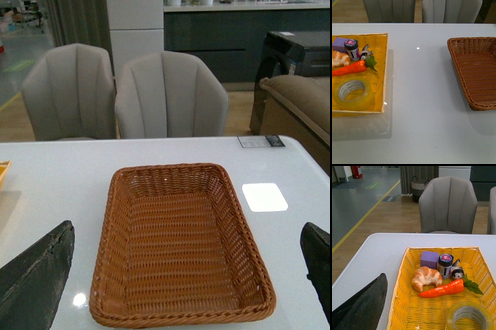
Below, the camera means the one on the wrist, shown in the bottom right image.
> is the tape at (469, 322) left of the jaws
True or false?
false
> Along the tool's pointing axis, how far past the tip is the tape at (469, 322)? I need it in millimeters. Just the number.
202
